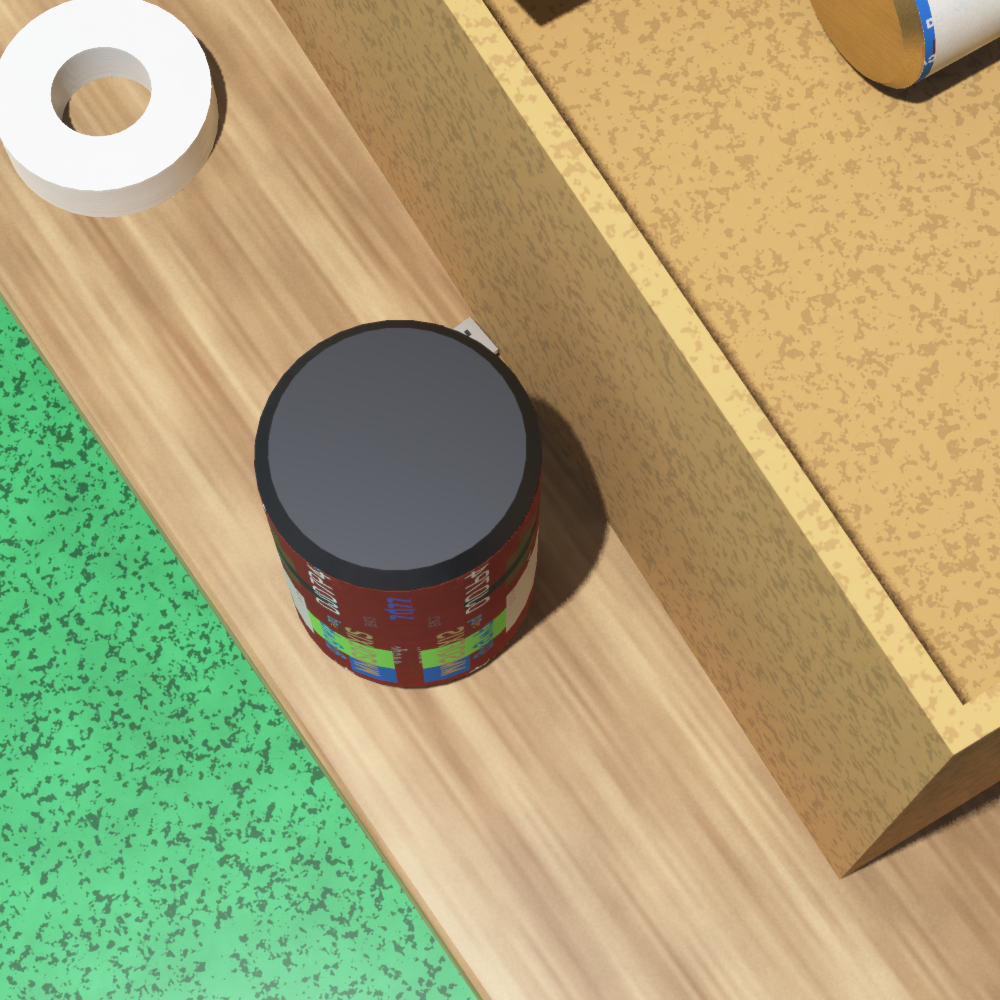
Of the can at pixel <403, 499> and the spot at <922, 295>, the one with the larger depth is the spot at <922, 295>.
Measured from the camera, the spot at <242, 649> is 67.4 cm away.
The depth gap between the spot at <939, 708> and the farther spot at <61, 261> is 22.0 cm.
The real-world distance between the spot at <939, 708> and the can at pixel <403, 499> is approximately 15.1 cm.
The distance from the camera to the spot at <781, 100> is 71.8 cm.
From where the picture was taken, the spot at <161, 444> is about 68.3 cm away.
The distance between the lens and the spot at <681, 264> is 70.0 cm.
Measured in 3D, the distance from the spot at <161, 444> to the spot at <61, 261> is 7.1 cm.
